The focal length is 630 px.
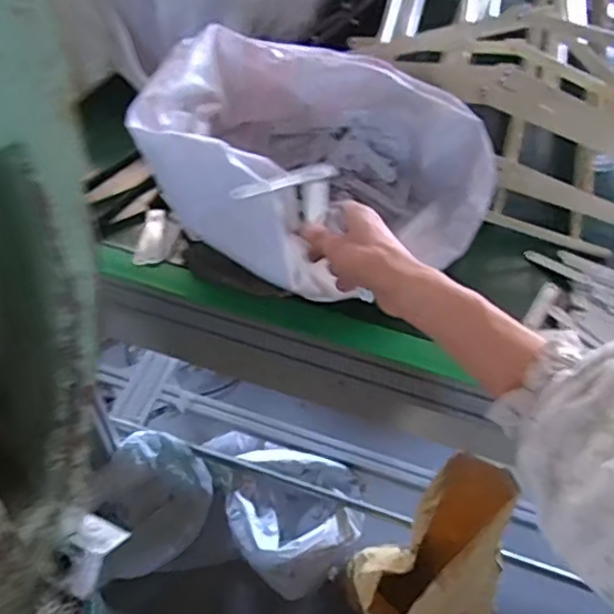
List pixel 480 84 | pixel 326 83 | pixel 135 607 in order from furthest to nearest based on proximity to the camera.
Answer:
1. pixel 135 607
2. pixel 480 84
3. pixel 326 83

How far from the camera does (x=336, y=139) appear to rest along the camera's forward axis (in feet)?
2.864

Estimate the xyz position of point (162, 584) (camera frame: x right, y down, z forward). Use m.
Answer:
(-0.295, 0.566, 1.285)

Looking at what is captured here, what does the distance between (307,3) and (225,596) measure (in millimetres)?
1155

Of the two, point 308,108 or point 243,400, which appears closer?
point 308,108

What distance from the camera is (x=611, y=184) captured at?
36.14 inches

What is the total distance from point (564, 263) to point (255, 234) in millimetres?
437

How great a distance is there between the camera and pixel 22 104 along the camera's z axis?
0.477 ft

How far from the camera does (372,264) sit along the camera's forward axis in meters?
0.454

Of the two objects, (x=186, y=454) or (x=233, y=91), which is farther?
(x=186, y=454)

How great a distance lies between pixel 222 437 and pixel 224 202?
0.939 metres

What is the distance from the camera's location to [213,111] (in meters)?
0.727

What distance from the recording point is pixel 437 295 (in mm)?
433

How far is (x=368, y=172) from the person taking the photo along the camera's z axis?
0.829 meters

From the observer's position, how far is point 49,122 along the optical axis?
15.5 centimetres

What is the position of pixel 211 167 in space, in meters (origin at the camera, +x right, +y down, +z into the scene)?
(-0.096, -0.139, 0.630)

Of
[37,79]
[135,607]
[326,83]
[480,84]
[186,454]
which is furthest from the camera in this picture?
[186,454]

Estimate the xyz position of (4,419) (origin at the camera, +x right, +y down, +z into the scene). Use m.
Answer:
(-0.106, 0.039, 0.221)

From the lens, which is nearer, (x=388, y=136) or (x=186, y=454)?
(x=388, y=136)

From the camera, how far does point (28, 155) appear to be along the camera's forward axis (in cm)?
15.4

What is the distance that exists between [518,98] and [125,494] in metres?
1.053

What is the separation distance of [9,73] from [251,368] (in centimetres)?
80.2

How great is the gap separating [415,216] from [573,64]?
1.004 ft
